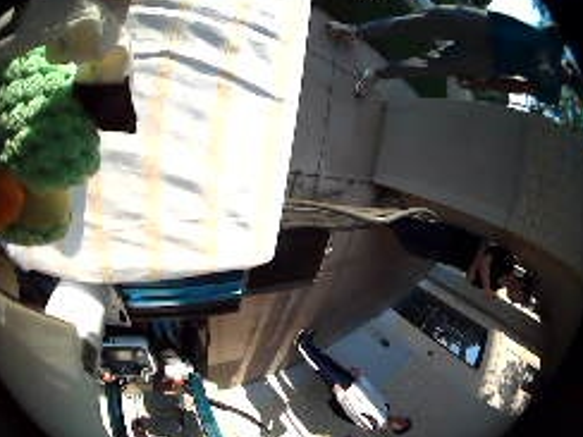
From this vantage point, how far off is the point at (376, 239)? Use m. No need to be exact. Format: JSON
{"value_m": 2.09}
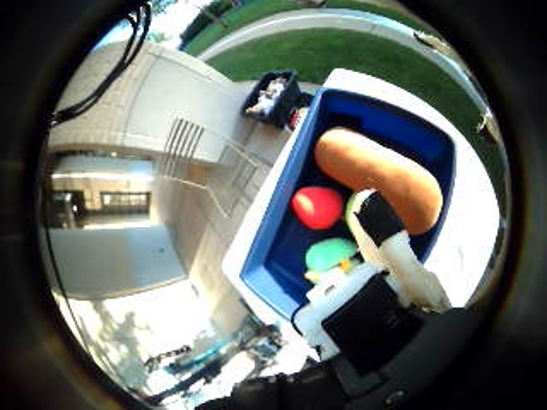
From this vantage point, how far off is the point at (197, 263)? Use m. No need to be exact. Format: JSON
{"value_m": 2.14}
